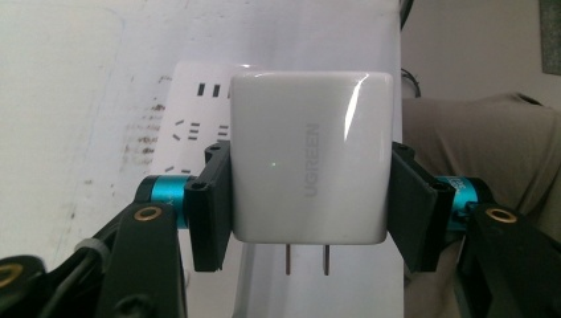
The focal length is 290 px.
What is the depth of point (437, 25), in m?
1.009
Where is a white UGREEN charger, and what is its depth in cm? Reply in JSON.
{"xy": [310, 151], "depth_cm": 8.8}
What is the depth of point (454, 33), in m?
0.997
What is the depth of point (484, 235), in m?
0.063
